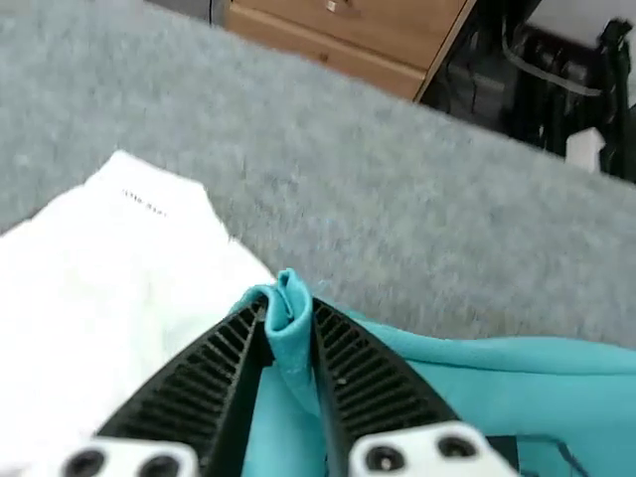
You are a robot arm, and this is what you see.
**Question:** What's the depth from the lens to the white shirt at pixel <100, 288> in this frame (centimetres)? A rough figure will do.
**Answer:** The white shirt at pixel <100, 288> sits about 23 cm away.

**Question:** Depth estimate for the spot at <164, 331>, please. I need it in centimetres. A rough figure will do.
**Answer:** Somewhere near 22 cm.

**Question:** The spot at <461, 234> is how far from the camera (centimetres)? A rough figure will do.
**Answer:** The camera is 27 cm from the spot at <461, 234>.

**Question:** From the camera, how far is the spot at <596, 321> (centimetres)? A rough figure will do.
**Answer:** About 25 cm from the camera.

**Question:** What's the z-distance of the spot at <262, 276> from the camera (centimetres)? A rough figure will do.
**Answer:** About 24 cm from the camera.

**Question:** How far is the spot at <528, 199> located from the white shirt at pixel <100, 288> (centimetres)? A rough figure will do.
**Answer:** 25 cm or so.

